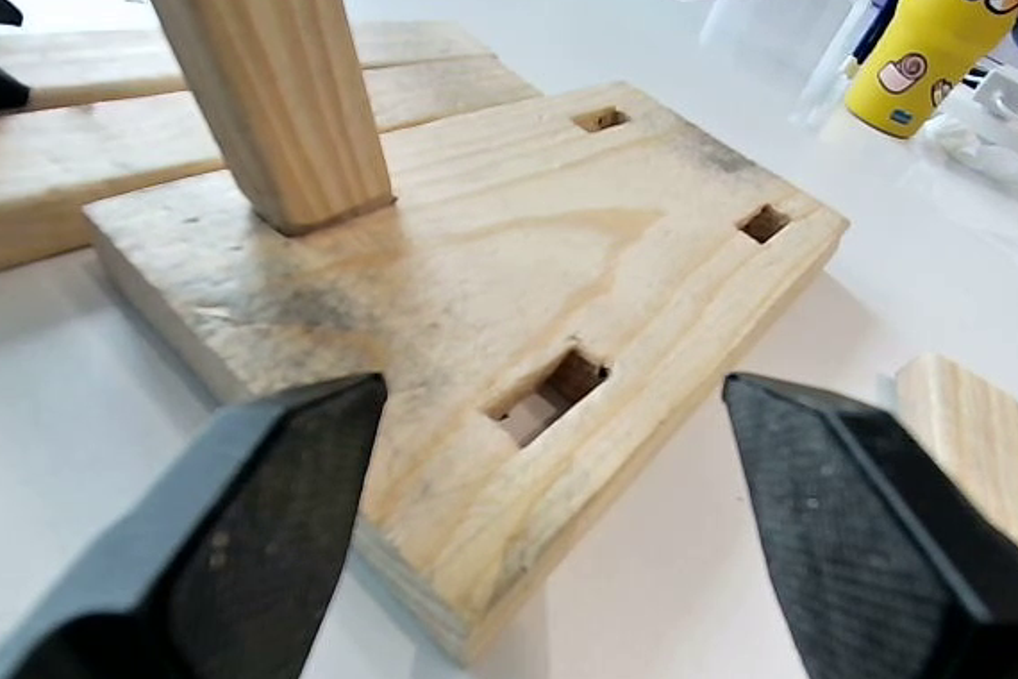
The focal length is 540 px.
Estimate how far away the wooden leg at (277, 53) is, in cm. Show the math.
Actual size ≈ 3.6 cm
Edge pixels: (188, 81), (349, 31)
Size in pixels = √((349 − 188)² + (81 − 31)²) = 169 px
Depth = focal length × actual size / size in pixels = 540 × 3.6 / 169 = 11.5 cm
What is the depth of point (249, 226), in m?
0.14
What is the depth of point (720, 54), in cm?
45.8
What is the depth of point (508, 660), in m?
0.11
